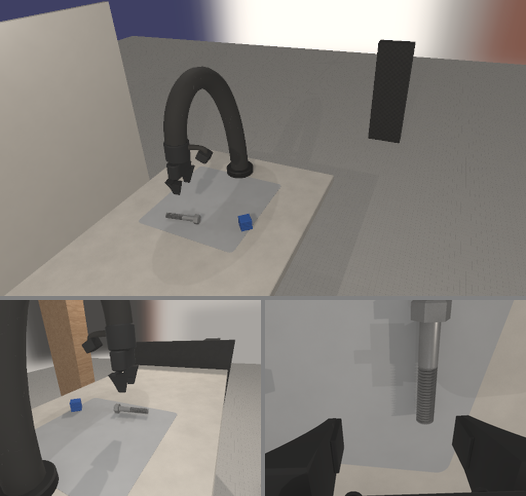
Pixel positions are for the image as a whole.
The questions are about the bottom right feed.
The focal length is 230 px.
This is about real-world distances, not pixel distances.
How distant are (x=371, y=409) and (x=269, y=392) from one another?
0.09 m

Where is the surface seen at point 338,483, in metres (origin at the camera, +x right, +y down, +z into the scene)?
(-0.063, 0.094, 0.252)

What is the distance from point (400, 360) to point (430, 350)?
0.03 metres

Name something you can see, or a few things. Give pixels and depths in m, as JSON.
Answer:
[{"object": "bolt", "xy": [428, 352], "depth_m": 0.172}]

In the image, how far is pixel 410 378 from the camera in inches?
7.95

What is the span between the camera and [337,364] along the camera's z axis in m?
0.19

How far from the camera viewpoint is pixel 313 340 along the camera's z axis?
179 millimetres

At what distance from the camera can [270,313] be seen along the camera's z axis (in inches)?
6.57

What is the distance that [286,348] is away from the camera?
18.0 centimetres

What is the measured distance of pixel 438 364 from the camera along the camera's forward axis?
0.651 feet

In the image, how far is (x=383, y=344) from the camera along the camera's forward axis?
0.19 m

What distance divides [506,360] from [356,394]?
13.3cm

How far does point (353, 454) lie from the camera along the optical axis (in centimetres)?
23.5

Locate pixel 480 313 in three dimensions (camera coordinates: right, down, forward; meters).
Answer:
(0.065, -0.065, 0.182)

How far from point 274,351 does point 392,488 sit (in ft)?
0.62
